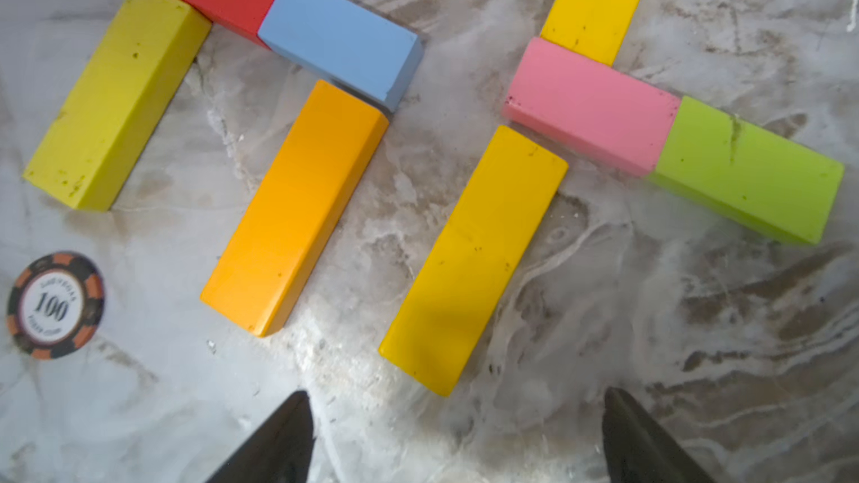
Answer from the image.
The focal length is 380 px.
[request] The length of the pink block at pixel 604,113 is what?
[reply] Maybe 5.9 cm.
